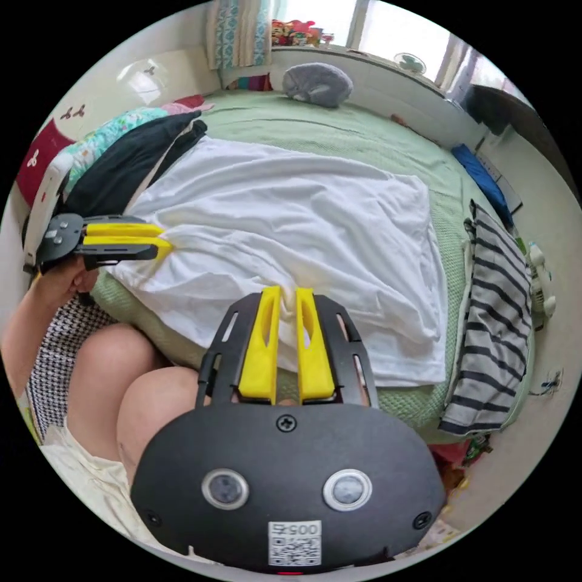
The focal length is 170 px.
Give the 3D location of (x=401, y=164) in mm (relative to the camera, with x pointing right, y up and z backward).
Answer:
(280, 323, -298)

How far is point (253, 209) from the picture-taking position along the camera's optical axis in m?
0.196

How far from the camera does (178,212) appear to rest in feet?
0.637

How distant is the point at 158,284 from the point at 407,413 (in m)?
0.336

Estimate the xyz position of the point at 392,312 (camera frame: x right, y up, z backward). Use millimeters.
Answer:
(99, -19, -147)

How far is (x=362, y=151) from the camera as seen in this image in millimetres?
300

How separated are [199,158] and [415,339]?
0.429 meters

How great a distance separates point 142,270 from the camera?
178 millimetres

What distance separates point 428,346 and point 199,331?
0.257 metres

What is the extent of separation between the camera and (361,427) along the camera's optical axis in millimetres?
41

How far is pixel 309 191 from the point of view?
20.4 cm

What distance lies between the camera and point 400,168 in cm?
28.7

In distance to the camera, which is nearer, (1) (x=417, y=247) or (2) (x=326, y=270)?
(2) (x=326, y=270)

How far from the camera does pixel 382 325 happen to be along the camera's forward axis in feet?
0.507

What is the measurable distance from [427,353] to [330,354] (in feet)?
0.533

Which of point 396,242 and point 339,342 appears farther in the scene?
point 396,242

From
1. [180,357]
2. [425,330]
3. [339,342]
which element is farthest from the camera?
[180,357]

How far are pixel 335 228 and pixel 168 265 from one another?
21.5cm

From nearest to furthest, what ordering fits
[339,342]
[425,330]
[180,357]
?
[339,342]
[425,330]
[180,357]

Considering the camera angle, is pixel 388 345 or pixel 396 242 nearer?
pixel 388 345

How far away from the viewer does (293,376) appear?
0.502 ft

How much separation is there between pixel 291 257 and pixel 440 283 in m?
0.209

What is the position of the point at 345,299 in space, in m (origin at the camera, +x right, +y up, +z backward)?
(0.052, -0.007, -0.156)
